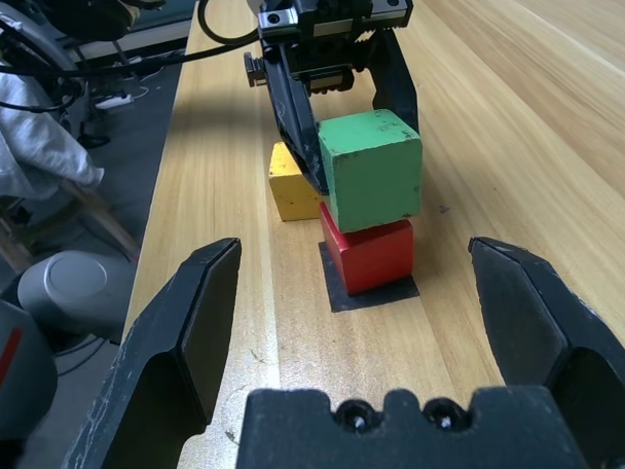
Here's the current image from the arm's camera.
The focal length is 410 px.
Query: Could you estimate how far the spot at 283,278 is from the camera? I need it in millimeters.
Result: Around 244 mm.
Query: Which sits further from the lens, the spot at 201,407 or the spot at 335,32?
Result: The spot at 335,32.
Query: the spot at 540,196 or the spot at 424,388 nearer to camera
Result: The spot at 424,388.
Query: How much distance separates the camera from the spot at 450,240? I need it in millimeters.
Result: Around 244 mm.
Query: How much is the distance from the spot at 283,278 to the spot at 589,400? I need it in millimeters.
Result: Around 183 mm.
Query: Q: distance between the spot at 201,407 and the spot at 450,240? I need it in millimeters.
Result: Around 193 mm.
